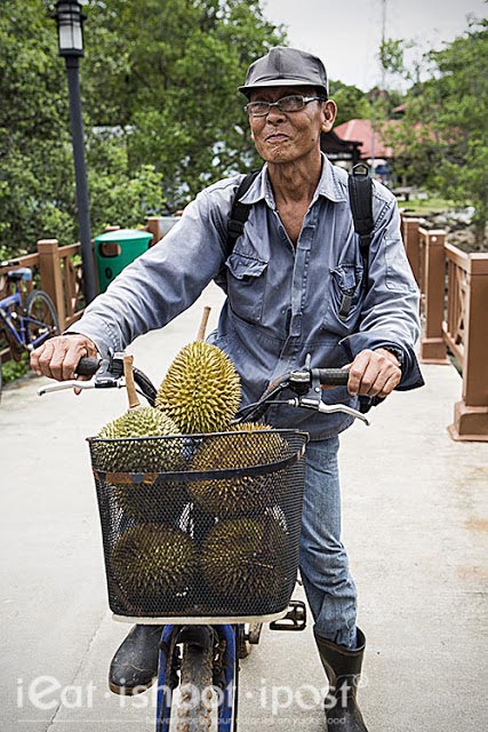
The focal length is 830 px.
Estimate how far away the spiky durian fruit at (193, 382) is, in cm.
193.0
